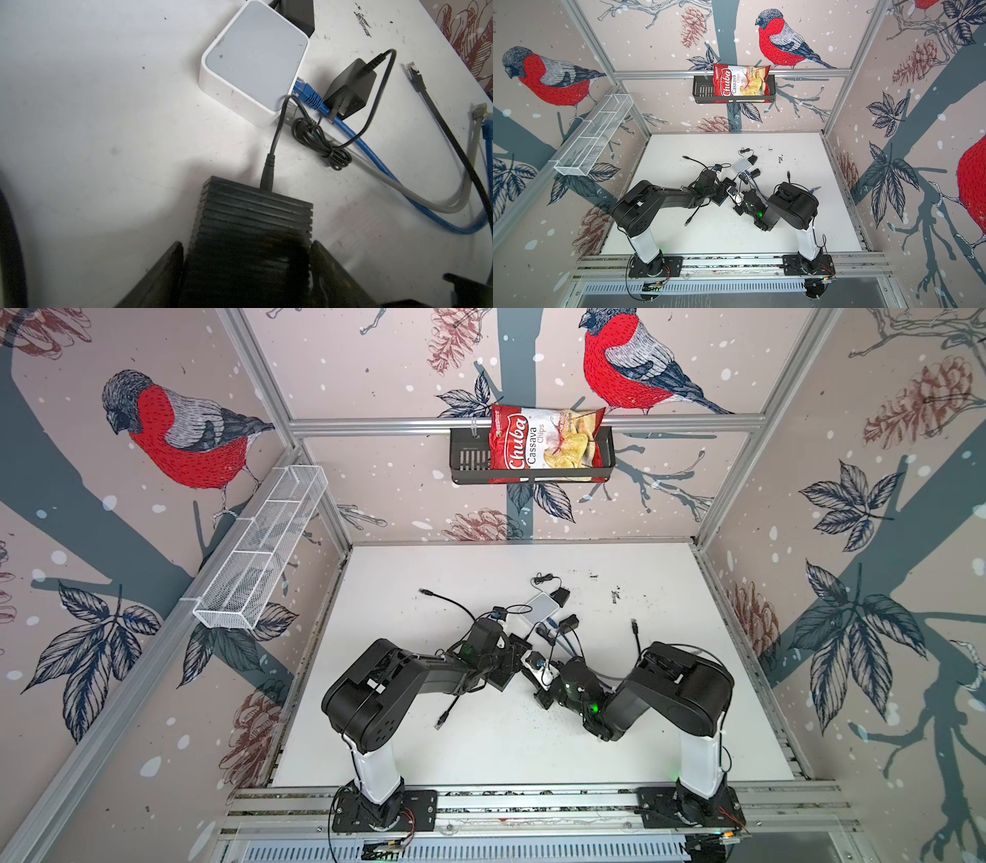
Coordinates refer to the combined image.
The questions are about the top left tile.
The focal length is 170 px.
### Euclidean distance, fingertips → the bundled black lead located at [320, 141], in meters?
The distance from the fingertips to the bundled black lead located at [320, 141] is 0.090 meters.

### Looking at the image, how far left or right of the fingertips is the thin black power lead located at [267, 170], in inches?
Compared with the fingertips, the thin black power lead located at [267, 170] sits off to the side by 0.6 inches to the right.

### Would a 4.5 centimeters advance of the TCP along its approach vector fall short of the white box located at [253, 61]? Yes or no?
Yes.

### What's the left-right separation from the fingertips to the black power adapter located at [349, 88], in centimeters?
Laterally, the black power adapter located at [349, 88] lies away from the gripper tips by 9.0 centimeters to the right.

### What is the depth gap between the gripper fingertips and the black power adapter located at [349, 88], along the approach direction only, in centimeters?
The approach-axis offset between the TCP and the black power adapter located at [349, 88] is 9.0 centimeters.

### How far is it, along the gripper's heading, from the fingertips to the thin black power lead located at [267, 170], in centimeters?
Measured along the approach axis, the fingertips are short of the thin black power lead located at [267, 170] by 3.4 centimeters.

